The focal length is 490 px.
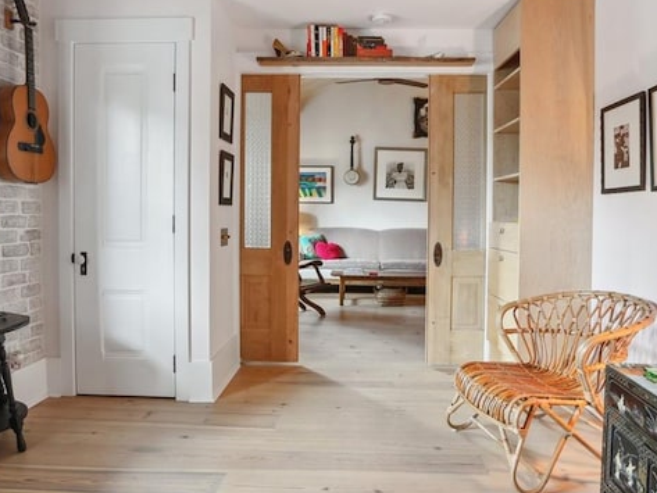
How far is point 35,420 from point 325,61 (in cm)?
298

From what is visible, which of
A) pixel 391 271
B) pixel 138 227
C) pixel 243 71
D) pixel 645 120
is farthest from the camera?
pixel 391 271

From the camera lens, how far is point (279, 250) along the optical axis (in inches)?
152

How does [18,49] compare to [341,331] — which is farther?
[341,331]

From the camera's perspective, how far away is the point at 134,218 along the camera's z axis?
307 centimetres

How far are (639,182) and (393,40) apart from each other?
205cm

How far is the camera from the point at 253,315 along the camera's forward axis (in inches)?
154

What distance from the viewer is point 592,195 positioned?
299cm

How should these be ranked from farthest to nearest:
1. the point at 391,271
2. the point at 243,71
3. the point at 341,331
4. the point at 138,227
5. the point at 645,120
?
the point at 391,271 → the point at 341,331 → the point at 243,71 → the point at 138,227 → the point at 645,120

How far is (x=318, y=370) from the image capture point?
3727 mm

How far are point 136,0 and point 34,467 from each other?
2632mm

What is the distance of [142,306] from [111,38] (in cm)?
167

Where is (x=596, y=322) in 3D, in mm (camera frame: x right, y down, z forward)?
(1504, 427, 2720)

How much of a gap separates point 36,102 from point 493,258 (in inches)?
124

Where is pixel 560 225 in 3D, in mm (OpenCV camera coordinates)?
(1444, -130, 3010)

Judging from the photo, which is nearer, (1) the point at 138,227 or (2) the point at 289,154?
(1) the point at 138,227

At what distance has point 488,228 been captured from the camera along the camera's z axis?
3.73m

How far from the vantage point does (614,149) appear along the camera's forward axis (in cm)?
272

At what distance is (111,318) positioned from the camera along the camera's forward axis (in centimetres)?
314

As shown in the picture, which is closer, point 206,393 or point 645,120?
point 645,120

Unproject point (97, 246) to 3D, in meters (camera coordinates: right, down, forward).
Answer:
(-1.44, 0.00, 3.10)

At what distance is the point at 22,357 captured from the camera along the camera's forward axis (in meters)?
2.97

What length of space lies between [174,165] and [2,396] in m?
1.52
